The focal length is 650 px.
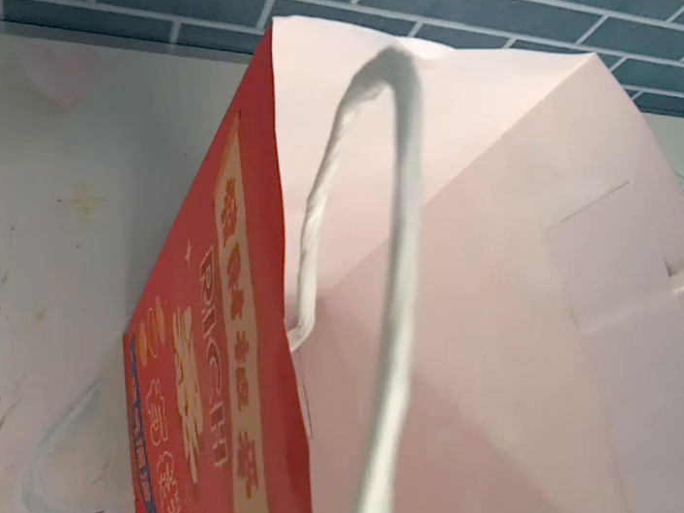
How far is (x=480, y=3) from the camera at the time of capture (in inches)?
20.14

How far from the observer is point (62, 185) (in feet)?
1.31

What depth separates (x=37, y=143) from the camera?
1.306 ft

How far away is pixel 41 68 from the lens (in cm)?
41.1

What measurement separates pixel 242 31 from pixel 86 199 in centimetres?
17.8

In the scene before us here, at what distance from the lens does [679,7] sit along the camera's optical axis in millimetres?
561

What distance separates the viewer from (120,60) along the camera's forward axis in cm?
43.6

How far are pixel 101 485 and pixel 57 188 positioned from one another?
168mm

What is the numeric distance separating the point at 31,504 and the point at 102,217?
0.16m

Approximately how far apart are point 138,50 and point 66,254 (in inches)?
5.80

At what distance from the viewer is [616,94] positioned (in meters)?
0.22

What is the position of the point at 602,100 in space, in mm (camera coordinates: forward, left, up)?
(220, -86, 49)

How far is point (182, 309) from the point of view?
23.1cm

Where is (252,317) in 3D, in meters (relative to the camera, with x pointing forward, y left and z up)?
(0.159, 0.022, -0.014)

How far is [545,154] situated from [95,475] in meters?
0.28

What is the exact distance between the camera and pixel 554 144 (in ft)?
0.75

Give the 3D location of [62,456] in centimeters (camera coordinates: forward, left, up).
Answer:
(35.5, 15.4, -10.2)
